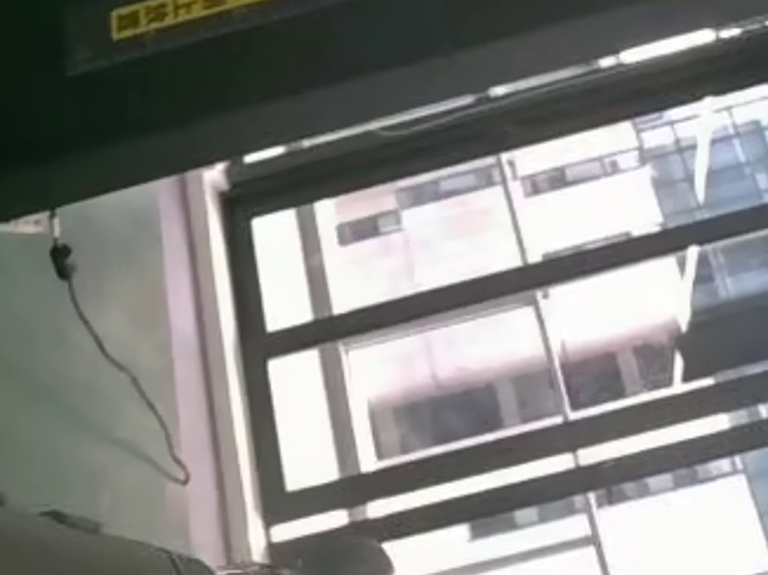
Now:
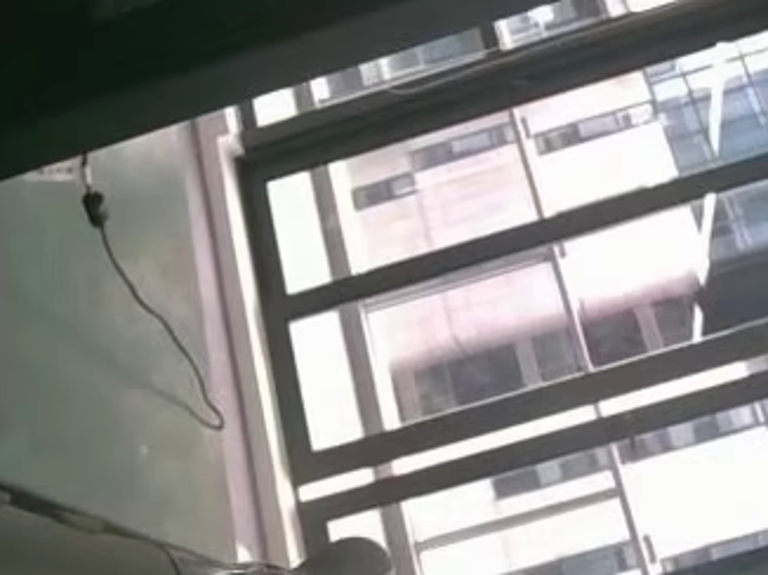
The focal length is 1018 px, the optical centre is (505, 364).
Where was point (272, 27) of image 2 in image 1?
[249, 90]
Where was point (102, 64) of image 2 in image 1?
[74, 120]
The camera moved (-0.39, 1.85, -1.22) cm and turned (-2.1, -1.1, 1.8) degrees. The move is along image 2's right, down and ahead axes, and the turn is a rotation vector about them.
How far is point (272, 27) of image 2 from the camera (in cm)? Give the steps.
Match in image 1: (249, 90)
Lens distortion: small
With the camera's turn undone = (249, 90) rotated by (2.1, 1.1, -1.8) degrees = (258, 59)
Parallax in y = 59 - 27 = 32 px
Pixels from centre = 59 - 364 = -305 px
Depth = (focal length * move down - pixels from centre * move ahead) / parallax = (1018 * 1.85 - (-305) * (-1.22)) / 32 = (1883.3 - 372.1) / 32 = 1511.2 / 32 = 47.2 cm
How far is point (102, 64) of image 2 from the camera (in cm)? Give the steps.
Match in image 1: (74, 120)
Lens distortion: small
With the camera's turn undone = (74, 120) rotated by (2.1, 1.1, -1.8) degrees = (85, 96)
Parallax in y = 96 - 64 = 32 px
Pixels from centre = 96 - 364 = -268 px
Depth = (focal length * move down - pixels from centre * move ahead) / parallax = (1018 * 1.85 - (-268) * (-1.22)) / 32 = (1883.3 - 326.96) / 32 = 1556.34 / 32 = 48.6 cm
